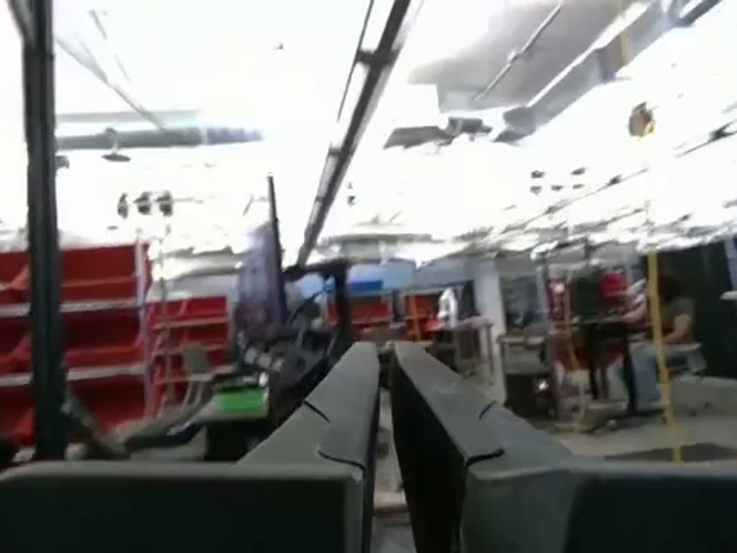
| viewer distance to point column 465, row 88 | 3.34 m. |
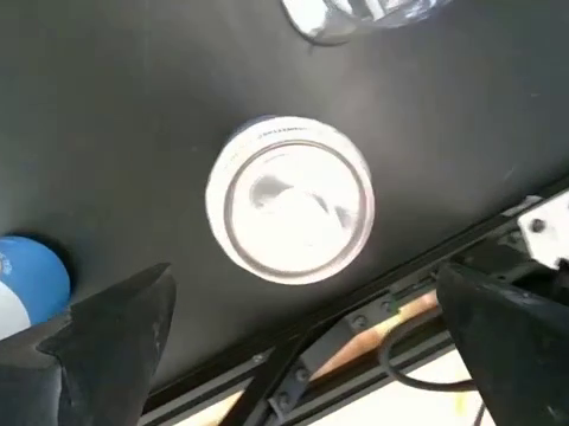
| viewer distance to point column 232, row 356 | 0.28 m. |
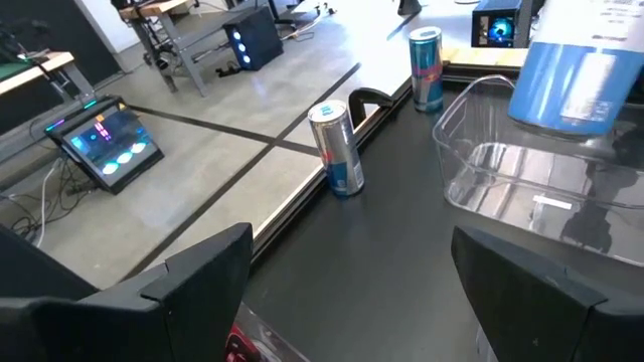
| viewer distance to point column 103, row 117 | 2.14 m. |
